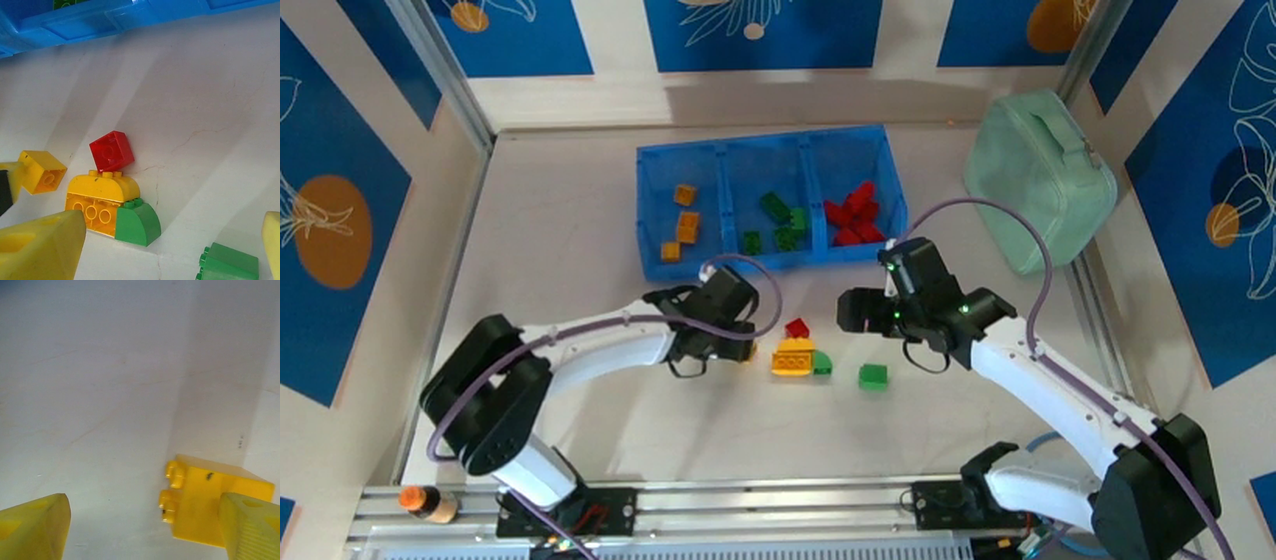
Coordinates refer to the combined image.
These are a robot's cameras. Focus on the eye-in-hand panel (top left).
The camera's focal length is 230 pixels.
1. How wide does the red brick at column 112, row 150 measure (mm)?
37 millimeters
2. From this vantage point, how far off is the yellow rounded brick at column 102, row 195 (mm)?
206 millimeters
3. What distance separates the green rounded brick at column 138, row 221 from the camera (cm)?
19.2 centimeters
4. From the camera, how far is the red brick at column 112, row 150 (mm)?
217 millimeters
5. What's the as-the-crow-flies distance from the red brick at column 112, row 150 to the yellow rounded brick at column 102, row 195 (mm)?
42 millimeters
